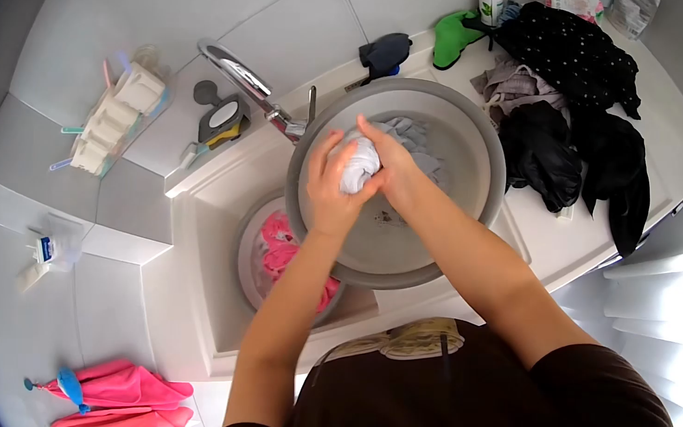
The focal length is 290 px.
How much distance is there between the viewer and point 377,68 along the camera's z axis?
1.826 ft

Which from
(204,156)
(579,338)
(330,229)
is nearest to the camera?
(579,338)

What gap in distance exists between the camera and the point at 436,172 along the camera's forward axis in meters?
0.483

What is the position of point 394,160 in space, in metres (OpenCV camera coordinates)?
(0.071, -0.072, 0.375)

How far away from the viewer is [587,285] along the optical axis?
99.3 cm

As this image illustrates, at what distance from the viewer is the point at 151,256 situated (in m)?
0.790

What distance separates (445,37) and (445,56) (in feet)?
0.155

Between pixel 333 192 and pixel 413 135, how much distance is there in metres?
0.246

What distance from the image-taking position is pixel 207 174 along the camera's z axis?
78.4 cm

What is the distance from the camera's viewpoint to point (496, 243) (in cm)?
29.4

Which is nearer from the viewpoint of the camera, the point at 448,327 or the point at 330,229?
the point at 448,327

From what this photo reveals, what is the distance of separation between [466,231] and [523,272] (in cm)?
8.4

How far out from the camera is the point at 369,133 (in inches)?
15.31

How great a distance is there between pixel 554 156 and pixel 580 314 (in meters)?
1.408

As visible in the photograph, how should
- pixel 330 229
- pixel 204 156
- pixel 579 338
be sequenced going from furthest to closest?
pixel 204 156
pixel 330 229
pixel 579 338

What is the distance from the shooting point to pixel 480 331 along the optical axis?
9.28 inches

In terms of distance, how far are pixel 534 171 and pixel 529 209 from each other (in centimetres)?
7.7

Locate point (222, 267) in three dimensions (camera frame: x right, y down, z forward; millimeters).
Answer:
(-337, 153, 746)

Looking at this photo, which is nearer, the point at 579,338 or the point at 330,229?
the point at 579,338

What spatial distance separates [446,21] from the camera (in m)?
0.523

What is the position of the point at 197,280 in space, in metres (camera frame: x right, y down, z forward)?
(-0.407, 0.189, 0.713)

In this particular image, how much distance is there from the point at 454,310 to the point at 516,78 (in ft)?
1.495
